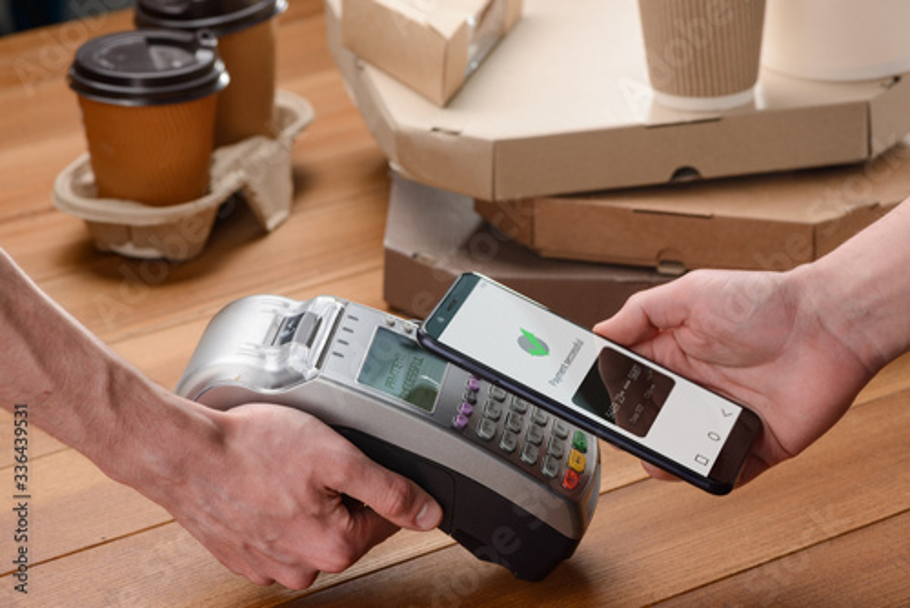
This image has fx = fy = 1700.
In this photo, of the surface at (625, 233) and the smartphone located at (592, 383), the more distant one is the surface at (625, 233).
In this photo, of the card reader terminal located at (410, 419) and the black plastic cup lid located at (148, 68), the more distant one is the black plastic cup lid.
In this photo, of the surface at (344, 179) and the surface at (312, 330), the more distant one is the surface at (344, 179).
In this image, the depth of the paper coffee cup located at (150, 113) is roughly ninety-two centimetres.
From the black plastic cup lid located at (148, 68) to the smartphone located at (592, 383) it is thirty-five centimetres.
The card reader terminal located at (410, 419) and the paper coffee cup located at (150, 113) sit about thirty-one centimetres from each other.
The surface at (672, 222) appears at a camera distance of eighty-seven centimetres.
